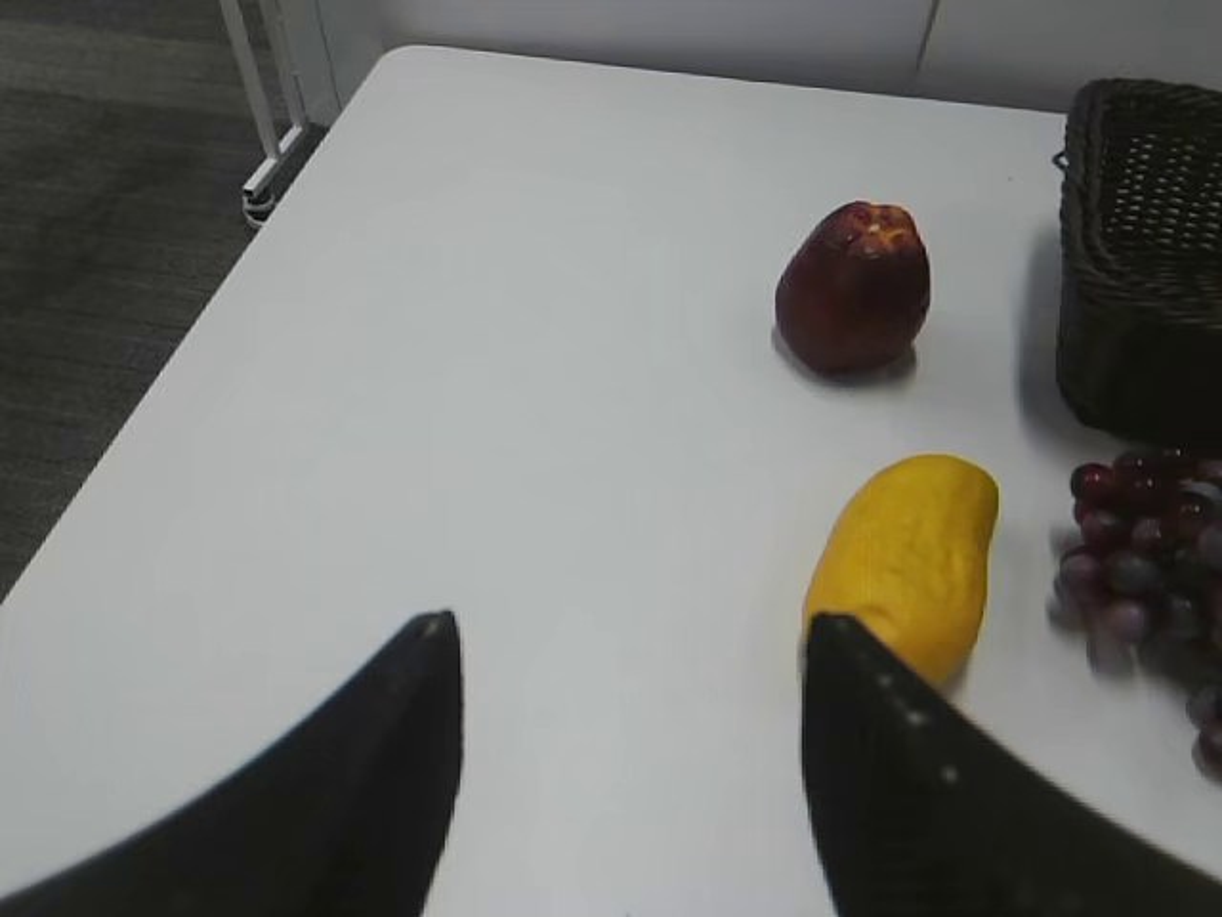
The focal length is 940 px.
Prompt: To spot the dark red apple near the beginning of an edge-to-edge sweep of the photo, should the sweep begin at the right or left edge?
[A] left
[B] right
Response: [B]

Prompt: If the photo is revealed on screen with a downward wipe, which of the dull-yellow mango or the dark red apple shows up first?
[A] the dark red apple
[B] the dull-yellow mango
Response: [A]

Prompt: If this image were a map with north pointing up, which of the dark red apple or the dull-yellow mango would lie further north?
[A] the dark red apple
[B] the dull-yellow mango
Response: [A]

